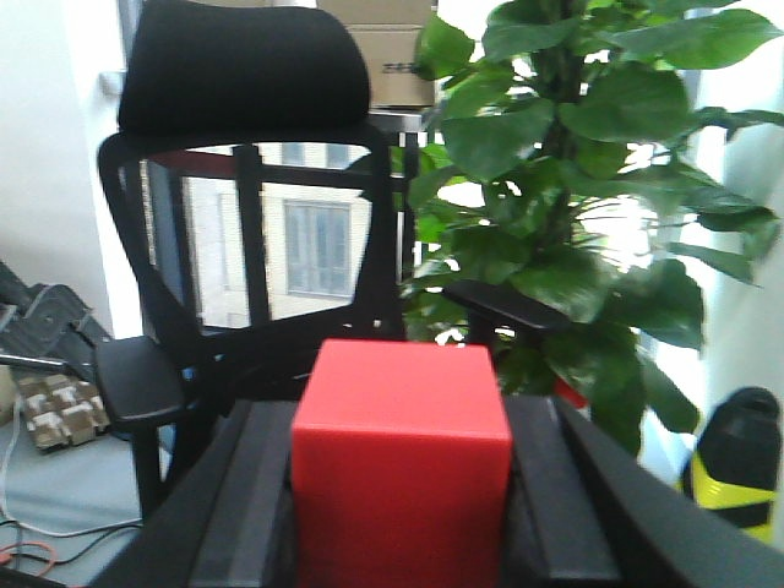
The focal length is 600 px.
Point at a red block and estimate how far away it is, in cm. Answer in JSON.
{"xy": [401, 450], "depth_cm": 8.2}
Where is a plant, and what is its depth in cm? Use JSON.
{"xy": [576, 91], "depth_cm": 113.7}
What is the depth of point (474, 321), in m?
0.985
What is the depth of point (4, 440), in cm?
173.9
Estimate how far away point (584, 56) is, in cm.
111.7
